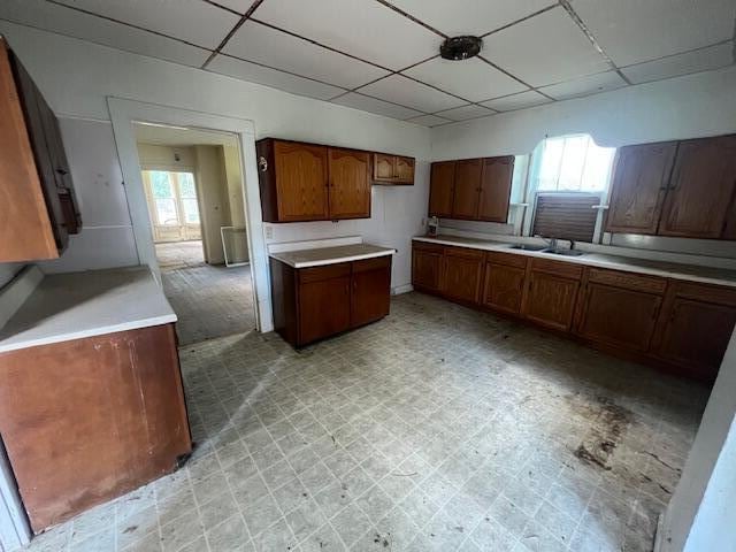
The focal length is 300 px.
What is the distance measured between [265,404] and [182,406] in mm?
708

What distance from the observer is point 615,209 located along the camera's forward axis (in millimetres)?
3033

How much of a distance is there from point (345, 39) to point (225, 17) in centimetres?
75

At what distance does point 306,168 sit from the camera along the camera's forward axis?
3031 millimetres

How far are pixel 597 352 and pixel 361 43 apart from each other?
11.7 feet

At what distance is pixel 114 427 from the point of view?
1.49 m

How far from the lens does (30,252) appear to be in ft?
3.94

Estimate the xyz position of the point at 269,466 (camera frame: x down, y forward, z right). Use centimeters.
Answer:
(112, 175, -58)

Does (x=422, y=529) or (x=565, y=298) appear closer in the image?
(x=422, y=529)

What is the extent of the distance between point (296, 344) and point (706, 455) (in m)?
2.75

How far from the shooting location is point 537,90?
9.93ft

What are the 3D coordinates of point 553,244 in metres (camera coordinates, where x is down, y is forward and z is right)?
(-0.40, 3.74, 2.34)

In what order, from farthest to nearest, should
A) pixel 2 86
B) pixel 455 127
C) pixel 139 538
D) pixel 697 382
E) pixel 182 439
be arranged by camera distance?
pixel 455 127
pixel 697 382
pixel 182 439
pixel 139 538
pixel 2 86

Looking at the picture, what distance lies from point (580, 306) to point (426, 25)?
117 inches

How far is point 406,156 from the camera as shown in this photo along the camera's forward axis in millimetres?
4066

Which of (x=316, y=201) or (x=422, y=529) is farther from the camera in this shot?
(x=316, y=201)

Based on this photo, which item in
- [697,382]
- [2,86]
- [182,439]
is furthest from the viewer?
[697,382]

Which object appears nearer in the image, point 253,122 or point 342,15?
point 342,15

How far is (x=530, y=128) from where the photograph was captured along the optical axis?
3676mm

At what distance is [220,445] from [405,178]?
3.56 m

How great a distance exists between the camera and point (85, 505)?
1.48 metres

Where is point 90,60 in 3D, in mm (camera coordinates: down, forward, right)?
(-1551, 2137, -1998)

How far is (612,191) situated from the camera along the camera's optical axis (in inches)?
121
